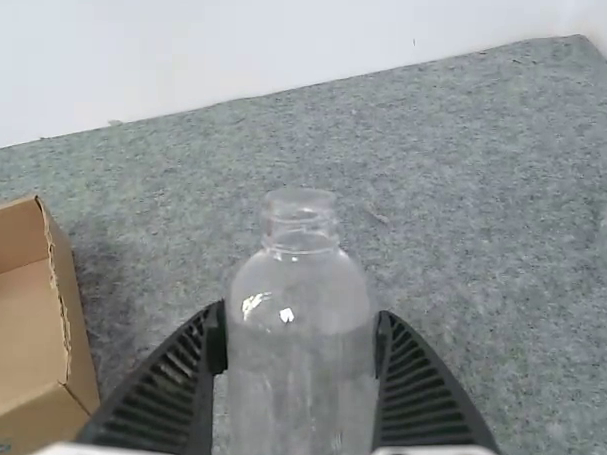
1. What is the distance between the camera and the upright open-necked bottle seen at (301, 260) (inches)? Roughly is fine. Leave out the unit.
5
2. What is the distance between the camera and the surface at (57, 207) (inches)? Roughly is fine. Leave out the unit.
15
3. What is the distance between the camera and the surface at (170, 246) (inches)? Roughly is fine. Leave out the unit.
14
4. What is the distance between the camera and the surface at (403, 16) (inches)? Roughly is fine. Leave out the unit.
19
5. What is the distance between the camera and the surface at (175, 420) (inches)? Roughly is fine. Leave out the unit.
4
